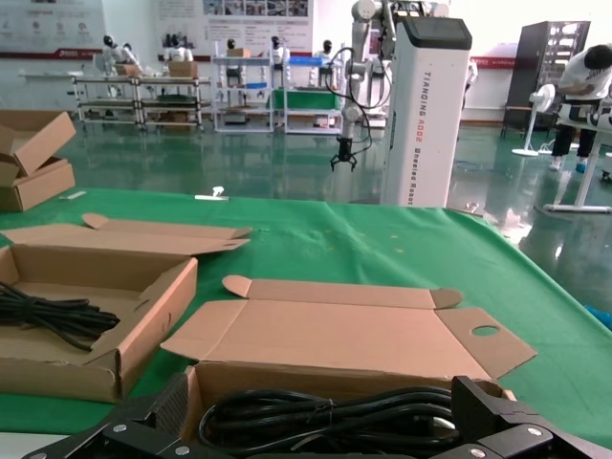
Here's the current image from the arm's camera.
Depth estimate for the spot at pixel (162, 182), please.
~11.1 feet.
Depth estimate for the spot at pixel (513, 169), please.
~12.5 feet.
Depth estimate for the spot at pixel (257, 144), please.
~16.6 feet.
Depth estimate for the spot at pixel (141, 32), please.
~20.2 feet.
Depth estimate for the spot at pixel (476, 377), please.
~0.9 feet.
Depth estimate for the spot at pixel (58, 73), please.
~20.4 feet.
